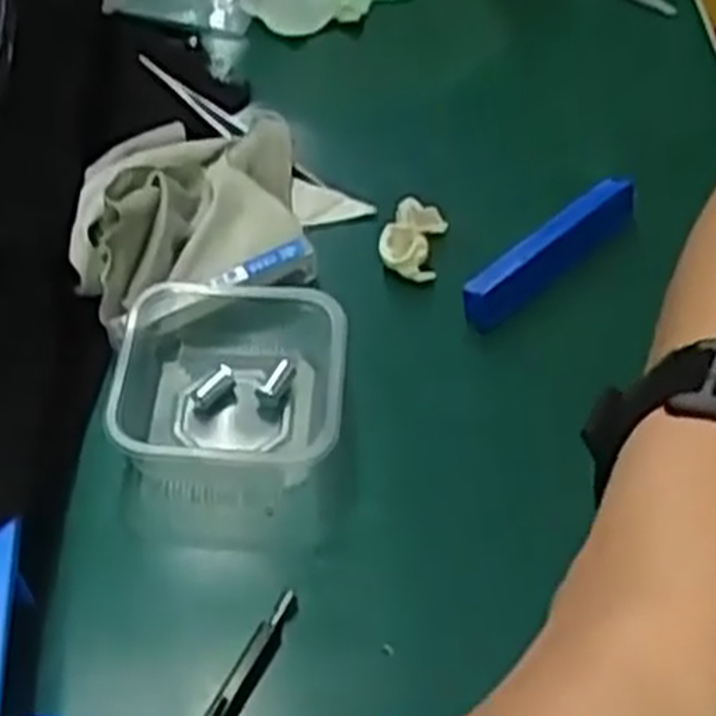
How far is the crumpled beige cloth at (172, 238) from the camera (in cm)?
45.2
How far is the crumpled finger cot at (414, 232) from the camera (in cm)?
45.3
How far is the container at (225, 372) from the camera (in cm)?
40.5
